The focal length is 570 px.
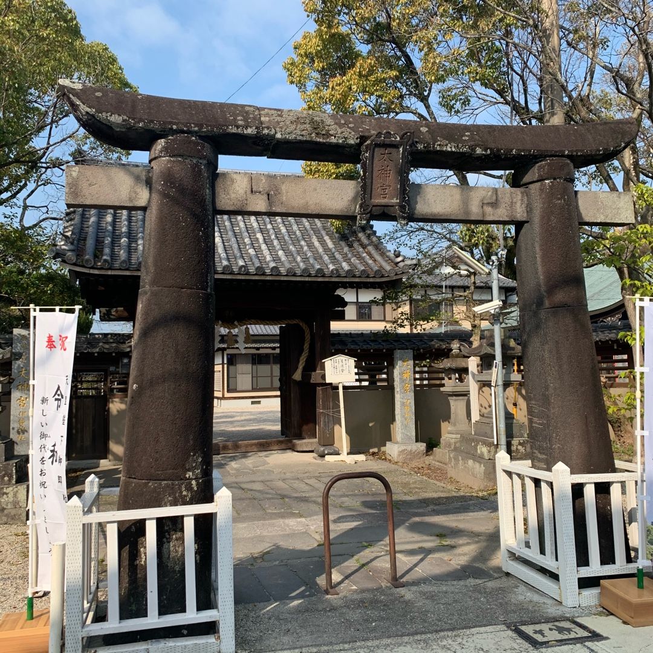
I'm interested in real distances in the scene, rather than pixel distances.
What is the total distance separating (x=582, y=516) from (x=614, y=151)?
3.28m

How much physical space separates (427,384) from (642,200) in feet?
25.6

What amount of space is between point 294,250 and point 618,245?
7.20 metres

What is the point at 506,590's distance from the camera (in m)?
4.66

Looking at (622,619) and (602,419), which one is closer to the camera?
(622,619)

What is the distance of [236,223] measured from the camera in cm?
1368

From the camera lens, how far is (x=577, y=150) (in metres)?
5.10

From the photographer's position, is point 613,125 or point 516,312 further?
point 516,312

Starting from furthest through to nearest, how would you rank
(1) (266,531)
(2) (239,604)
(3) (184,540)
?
(1) (266,531) > (2) (239,604) > (3) (184,540)

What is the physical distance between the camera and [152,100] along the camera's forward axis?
438cm

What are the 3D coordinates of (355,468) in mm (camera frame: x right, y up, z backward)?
(570, -2814, -11242)

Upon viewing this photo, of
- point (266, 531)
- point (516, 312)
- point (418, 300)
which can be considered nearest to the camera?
point (266, 531)

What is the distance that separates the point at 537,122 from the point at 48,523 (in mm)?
10960

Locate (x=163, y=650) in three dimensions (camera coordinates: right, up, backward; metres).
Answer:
(-1.02, -2.03, -3.56)

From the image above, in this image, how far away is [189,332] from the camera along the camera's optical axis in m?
4.13

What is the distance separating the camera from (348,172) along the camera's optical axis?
12352 mm

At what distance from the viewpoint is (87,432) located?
1236 centimetres

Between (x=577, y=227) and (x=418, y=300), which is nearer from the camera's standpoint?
(x=577, y=227)

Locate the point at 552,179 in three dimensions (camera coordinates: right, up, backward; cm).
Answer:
(202, 131, -504)

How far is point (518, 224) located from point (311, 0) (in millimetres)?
9120

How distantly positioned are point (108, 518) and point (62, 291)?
33.1 feet

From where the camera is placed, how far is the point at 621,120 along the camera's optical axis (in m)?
5.27

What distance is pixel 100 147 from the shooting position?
1571cm
